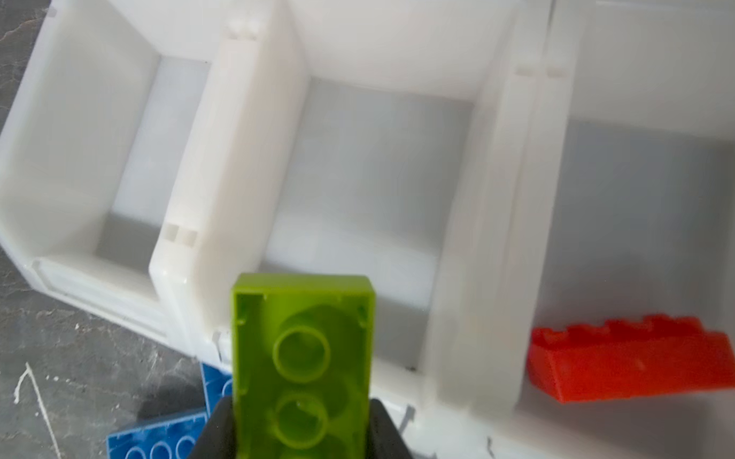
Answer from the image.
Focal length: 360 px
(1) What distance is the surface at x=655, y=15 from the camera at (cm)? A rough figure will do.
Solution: The surface at x=655, y=15 sits about 14 centimeters away.
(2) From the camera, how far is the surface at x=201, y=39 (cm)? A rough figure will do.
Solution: Roughly 20 centimeters.
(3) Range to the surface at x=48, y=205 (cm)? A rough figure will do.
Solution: Estimated at 18 centimeters.
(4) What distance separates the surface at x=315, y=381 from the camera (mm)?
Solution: It's roughly 81 millimeters from the lens.
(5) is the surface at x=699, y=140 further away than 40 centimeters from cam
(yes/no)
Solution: No.
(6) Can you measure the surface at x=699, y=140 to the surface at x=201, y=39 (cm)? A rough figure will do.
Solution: About 27 centimeters.
